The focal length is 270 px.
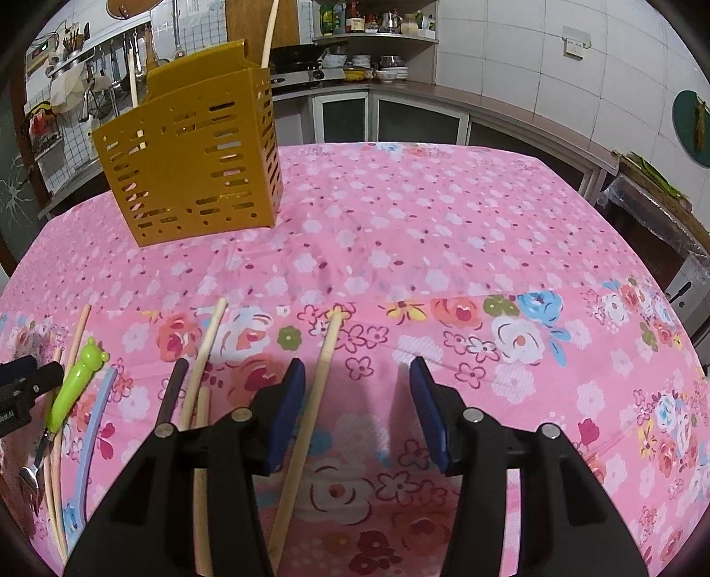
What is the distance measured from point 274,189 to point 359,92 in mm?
1180

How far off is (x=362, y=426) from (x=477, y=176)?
1.005 ft

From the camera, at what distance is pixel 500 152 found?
1.201ft

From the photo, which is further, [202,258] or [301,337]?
[202,258]

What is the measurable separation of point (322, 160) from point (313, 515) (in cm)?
33.9

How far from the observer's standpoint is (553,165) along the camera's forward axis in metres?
0.647

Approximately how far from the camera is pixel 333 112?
1.044 meters

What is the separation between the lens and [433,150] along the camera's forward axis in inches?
13.44

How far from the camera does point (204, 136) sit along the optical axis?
151mm

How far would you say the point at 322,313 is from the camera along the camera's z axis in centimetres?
15.6

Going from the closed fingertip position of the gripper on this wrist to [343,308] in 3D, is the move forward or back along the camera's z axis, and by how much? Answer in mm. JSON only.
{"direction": "forward", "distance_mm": 29}

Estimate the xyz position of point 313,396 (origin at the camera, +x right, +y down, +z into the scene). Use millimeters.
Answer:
(-21, 50, 123)

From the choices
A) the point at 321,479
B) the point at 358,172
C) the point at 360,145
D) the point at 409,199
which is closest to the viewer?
the point at 321,479

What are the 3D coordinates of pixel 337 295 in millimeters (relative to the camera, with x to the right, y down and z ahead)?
(-12, 2, 164)

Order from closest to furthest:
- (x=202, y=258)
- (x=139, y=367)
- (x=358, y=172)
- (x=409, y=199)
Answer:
1. (x=139, y=367)
2. (x=202, y=258)
3. (x=409, y=199)
4. (x=358, y=172)

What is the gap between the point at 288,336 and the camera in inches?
5.74

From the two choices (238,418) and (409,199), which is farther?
(409,199)

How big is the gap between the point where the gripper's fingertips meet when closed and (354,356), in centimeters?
1.0

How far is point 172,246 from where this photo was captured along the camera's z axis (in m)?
0.202

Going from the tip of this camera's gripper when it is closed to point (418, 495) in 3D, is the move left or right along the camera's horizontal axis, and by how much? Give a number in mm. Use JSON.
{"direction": "right", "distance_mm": 25}

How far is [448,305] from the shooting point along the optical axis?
0.159 meters

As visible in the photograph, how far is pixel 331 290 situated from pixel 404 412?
85mm

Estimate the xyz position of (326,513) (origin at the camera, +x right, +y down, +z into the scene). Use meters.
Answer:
(-0.012, 0.093, 0.086)

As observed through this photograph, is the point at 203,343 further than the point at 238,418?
Yes

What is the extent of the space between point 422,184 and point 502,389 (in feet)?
0.719

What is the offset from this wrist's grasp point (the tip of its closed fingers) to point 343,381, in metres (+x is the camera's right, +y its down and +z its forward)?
(-0.007, 0.007, 0.000)

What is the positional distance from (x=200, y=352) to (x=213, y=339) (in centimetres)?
1.1
